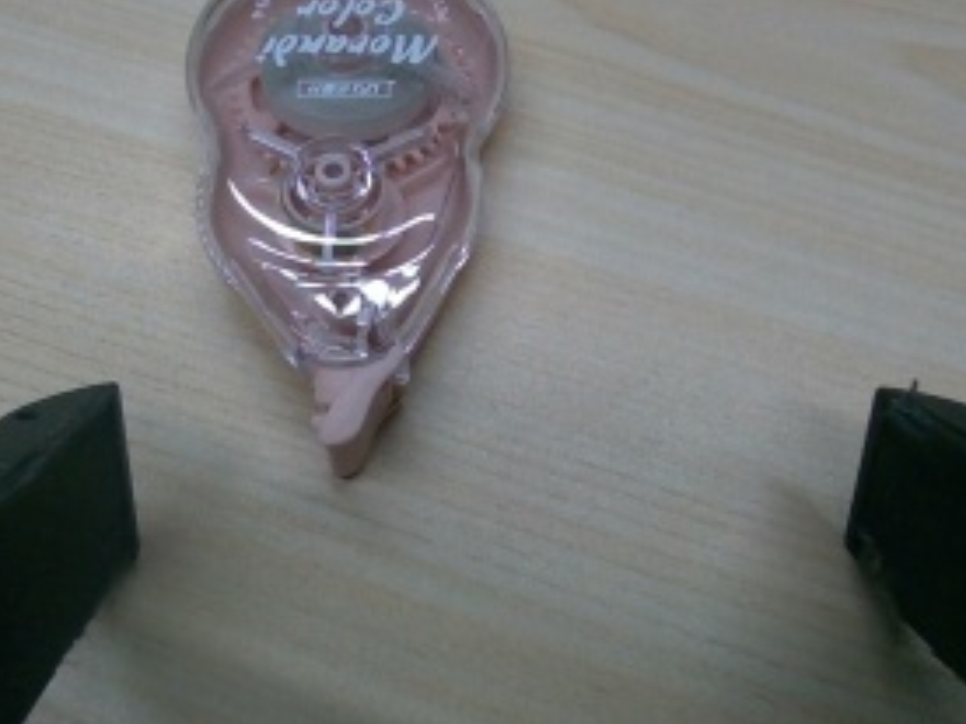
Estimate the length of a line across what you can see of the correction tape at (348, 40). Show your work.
Actual span ≈ 4.0 cm
Edges: (201, 209), (474, 209)
Span in pixels = 474 - 201 = 273 px
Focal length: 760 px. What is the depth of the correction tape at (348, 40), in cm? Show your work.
Distance = focal length * actual span / span in pixels = 760 * 4.0 / 273 = 11.1 cm
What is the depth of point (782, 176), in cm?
12.8
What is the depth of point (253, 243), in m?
0.108
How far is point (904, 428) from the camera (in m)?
0.076
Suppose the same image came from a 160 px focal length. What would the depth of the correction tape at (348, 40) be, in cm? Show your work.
Distance = focal length * actual span / span in pixels = 160 * 4.0 / 273 = 2.3 cm
